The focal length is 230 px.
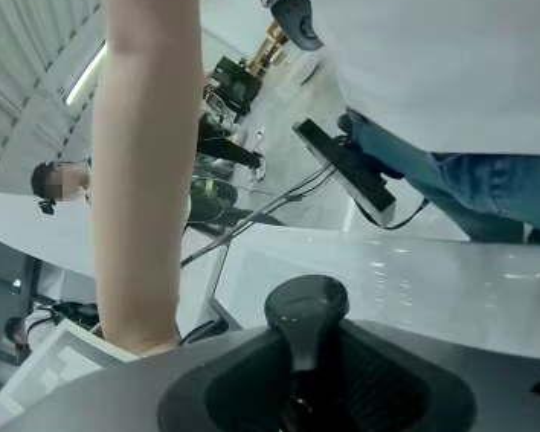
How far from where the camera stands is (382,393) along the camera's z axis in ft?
0.205

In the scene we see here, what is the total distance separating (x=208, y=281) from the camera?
0.790 m

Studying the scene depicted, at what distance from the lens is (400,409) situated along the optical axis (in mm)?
53

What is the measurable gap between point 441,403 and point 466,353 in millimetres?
22

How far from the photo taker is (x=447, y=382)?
0.043 m

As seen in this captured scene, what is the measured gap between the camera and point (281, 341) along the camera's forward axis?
87 millimetres

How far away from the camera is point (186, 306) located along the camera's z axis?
2.962 ft

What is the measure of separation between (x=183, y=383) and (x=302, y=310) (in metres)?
0.057

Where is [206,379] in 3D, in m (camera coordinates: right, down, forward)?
(-0.019, 0.046, 0.058)

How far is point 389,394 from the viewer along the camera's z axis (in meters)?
0.059

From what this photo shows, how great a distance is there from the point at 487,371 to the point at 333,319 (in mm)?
61

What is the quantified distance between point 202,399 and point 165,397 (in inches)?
0.40

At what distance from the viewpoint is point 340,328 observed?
0.286 ft

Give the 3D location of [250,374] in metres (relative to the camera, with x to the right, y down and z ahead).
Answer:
(-0.008, 0.054, 0.071)

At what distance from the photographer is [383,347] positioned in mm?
66

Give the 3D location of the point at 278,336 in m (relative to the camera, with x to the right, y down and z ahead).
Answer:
(0.002, 0.049, 0.088)
